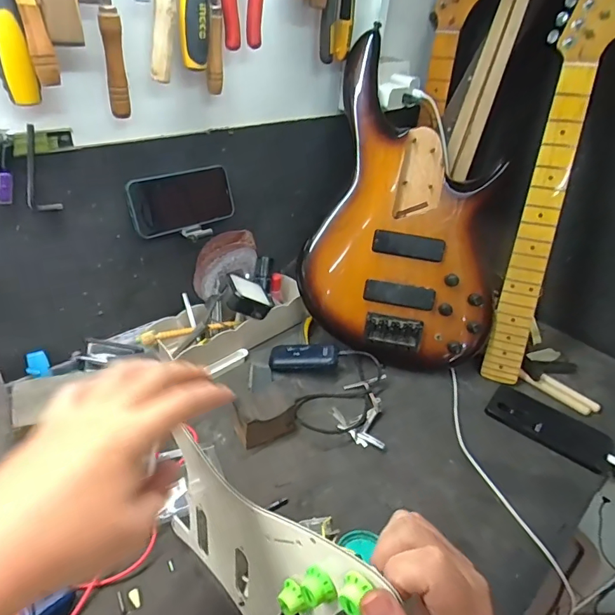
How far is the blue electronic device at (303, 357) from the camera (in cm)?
70.7
